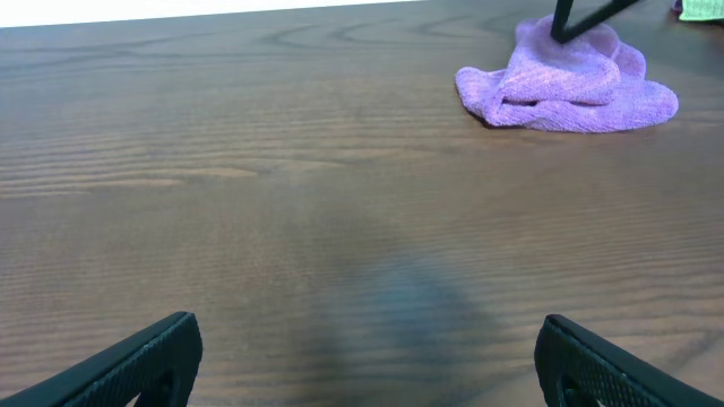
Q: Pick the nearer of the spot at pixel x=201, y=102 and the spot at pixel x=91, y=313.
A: the spot at pixel x=91, y=313
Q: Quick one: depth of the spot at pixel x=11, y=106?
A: 14.9 inches
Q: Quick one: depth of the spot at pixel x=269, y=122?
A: 14.0 inches
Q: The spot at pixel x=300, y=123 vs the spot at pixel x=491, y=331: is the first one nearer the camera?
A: no
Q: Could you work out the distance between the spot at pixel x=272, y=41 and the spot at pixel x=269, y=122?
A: 6.8 inches
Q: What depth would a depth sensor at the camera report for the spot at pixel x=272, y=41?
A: 18.4 inches
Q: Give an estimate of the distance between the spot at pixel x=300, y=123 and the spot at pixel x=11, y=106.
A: 12.0 inches
